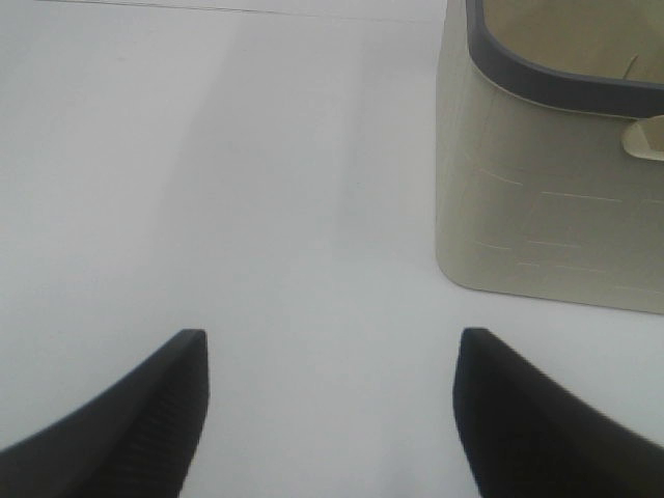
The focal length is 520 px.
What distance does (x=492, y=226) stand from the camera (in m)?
0.360

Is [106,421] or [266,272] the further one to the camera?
[266,272]

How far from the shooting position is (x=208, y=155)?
1.672ft

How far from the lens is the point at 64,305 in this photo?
0.398 metres

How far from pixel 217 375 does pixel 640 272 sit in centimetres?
30.9

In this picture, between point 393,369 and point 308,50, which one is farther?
point 308,50

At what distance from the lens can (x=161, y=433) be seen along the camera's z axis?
0.090m

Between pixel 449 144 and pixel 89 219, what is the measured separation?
31.0cm

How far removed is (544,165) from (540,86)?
0.055 meters

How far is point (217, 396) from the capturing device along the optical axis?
35.8 cm

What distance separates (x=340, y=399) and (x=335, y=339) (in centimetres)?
4.5

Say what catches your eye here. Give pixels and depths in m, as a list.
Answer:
- bare white table [209,187]: 0.482 m
- beige bin [550,198]: 0.331 m

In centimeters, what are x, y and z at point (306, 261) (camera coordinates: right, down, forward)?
(-2.1, 2.6, 43.2)

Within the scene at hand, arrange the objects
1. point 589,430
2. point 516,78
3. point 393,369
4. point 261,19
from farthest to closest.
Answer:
1. point 261,19
2. point 393,369
3. point 516,78
4. point 589,430

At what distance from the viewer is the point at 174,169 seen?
0.496 meters

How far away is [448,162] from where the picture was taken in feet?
1.306

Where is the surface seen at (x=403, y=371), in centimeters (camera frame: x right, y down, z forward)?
(5.1, 10.2, 37.5)

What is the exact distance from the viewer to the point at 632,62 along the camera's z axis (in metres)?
0.514
